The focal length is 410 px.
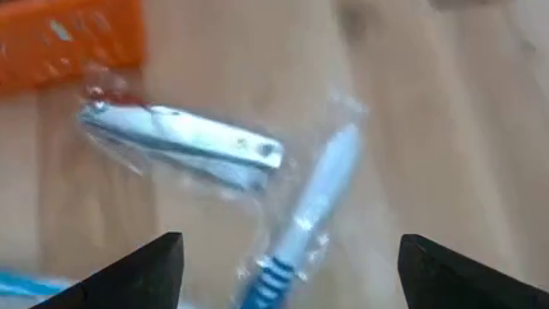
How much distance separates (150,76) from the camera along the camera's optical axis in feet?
0.567

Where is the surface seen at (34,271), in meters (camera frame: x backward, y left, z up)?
(-0.143, 0.087, -0.043)

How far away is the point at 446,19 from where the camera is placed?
0.612ft

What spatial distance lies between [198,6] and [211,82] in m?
0.038

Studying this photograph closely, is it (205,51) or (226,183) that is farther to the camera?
(205,51)

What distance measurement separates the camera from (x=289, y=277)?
0.458ft

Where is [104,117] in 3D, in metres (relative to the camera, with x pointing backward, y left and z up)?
(-0.156, 0.065, 0.014)

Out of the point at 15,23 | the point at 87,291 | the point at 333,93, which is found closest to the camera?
the point at 87,291

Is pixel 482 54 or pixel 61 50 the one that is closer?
pixel 61 50

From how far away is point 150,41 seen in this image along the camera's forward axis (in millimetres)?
179

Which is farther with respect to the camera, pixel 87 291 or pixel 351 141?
pixel 351 141

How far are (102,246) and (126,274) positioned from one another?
0.080 m

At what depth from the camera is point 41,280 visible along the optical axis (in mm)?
137

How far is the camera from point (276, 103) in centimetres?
17.0

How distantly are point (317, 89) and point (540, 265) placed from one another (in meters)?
0.105

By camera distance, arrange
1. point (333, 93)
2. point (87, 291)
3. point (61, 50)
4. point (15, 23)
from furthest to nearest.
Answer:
point (333, 93), point (61, 50), point (15, 23), point (87, 291)

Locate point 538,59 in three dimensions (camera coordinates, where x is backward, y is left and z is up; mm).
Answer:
(-181, -111, 40)

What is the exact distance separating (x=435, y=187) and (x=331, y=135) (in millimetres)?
44

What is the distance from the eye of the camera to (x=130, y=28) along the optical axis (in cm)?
14.6

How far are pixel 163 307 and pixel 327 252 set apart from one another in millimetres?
76

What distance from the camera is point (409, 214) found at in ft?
0.511

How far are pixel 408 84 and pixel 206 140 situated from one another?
3.39 inches

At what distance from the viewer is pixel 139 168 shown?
0.519 ft
